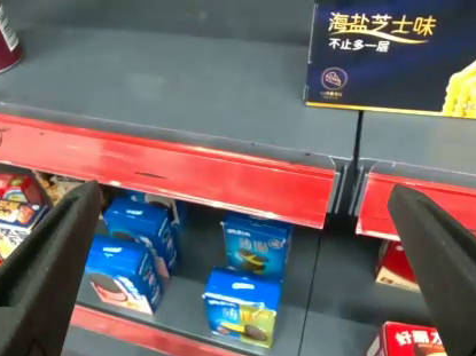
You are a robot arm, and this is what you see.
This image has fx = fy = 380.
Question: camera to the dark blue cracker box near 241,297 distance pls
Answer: approx. 0.487 m

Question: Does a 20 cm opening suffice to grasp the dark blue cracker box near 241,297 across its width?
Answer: yes

